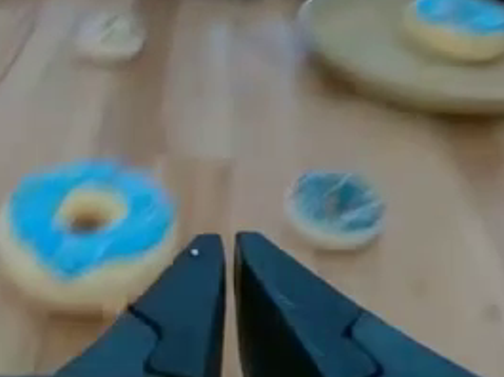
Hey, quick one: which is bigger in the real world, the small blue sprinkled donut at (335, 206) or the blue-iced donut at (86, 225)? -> The blue-iced donut.
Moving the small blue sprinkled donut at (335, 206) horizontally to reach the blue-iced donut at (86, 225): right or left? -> Left.
